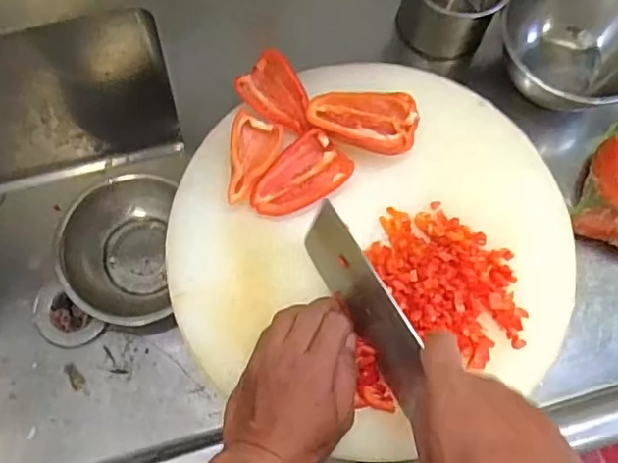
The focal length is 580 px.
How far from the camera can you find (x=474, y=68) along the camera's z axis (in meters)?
0.705

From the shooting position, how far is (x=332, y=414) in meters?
0.425

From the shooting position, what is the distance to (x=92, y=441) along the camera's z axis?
838 mm

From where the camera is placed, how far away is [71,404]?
851 mm

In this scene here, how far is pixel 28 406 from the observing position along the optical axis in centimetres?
84.3

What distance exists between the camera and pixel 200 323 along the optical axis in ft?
1.606

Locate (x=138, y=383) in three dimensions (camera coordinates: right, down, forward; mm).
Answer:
(-259, 231, 876)

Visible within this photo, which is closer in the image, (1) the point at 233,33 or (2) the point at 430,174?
(2) the point at 430,174

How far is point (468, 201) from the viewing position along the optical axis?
53.7 centimetres

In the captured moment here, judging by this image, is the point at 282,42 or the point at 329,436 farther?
the point at 282,42

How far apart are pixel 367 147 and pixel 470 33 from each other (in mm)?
239

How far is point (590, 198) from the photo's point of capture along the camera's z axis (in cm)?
58.4

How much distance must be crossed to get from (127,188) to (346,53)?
0.400 m

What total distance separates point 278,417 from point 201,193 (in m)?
0.216

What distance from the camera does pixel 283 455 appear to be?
0.403 meters

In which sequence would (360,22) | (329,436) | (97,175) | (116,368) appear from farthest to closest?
(97,175), (116,368), (360,22), (329,436)

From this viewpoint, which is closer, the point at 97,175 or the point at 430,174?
the point at 430,174

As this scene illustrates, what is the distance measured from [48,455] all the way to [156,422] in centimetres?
15.4

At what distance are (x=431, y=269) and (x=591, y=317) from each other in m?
0.201

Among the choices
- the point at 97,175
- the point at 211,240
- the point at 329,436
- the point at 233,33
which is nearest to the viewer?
the point at 329,436

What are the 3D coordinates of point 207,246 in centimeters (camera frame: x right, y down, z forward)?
(-9.0, 1.4, 51.2)

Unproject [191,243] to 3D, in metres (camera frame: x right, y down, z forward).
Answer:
(-0.104, 0.011, 0.511)

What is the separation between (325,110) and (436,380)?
0.260 m
